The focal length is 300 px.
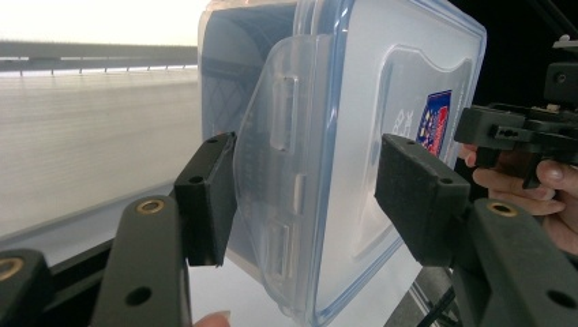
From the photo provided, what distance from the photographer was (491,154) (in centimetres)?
25.2

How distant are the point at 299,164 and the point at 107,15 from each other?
40.3 centimetres

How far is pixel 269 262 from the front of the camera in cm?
12.3

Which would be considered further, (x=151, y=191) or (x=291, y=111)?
(x=151, y=191)

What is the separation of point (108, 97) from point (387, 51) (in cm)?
32.3

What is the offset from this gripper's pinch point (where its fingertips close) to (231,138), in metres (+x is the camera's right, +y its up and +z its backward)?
(-0.027, 0.005, -0.004)

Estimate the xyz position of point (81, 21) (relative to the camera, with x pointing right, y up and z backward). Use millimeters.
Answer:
(-247, 170, -348)

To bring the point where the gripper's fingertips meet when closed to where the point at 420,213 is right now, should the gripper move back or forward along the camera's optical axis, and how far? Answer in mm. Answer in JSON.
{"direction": "back", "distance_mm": 24}

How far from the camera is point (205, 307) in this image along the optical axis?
29.1 centimetres

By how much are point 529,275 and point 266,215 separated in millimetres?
82

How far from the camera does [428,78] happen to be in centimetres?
18.1

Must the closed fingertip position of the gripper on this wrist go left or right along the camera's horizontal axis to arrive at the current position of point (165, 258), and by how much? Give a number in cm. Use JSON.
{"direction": "left", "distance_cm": 2.9}

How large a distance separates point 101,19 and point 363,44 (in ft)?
1.30

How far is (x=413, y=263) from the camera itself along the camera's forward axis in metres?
0.51

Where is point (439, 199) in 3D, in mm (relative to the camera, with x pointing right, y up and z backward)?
(40, -9, -77)

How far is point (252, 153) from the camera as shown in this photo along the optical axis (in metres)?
0.11

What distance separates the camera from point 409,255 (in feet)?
1.70

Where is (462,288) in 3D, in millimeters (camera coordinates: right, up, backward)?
(43, -31, -72)

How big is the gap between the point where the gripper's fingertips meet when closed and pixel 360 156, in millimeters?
30

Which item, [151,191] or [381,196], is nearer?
[381,196]

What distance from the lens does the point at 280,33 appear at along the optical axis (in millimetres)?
100

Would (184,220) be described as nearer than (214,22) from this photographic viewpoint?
Yes

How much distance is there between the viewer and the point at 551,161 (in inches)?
8.18

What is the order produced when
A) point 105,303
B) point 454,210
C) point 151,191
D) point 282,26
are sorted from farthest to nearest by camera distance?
point 151,191, point 282,26, point 454,210, point 105,303

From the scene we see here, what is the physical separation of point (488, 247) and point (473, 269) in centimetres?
1.3

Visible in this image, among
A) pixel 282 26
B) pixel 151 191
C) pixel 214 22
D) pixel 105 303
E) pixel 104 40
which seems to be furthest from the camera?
pixel 104 40

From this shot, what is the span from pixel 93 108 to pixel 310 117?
312mm
